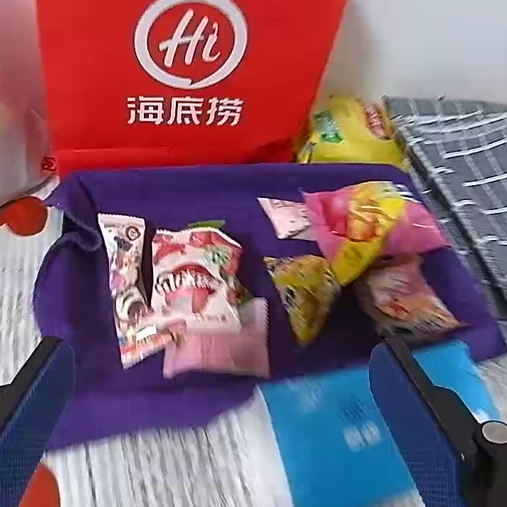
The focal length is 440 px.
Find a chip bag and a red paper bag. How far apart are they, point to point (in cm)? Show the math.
Chip bag: at (307, 285), depth ≈ 30.6 cm
Red paper bag: at (188, 3), depth ≈ 28.0 cm
Difference in the image plane ≈ 21.7 cm
Depth difference = 30.6 − 28.0 = 2.6 cm
Straight-line distance = √(difference in the image plane² + depth difference²) = √(21.7² + 2.6²) = 21.9 cm
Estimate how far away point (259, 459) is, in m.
0.233
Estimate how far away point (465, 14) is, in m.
0.443
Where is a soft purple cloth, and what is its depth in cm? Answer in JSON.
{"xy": [113, 401], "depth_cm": 23.5}
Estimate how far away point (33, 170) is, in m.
0.380
